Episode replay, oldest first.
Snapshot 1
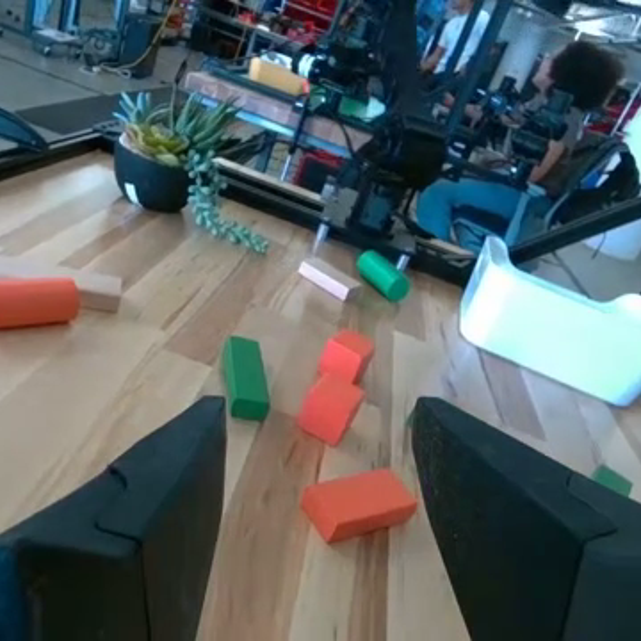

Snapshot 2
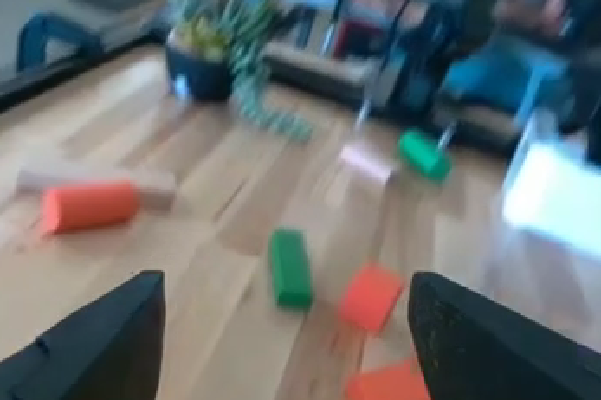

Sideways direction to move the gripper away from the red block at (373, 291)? Left.
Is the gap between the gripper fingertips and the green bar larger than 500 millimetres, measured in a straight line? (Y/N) N.
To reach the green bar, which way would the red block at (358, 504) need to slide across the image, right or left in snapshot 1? Left.
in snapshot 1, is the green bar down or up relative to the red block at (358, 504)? Up.
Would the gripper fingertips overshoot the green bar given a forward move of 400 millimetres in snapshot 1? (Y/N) Y.
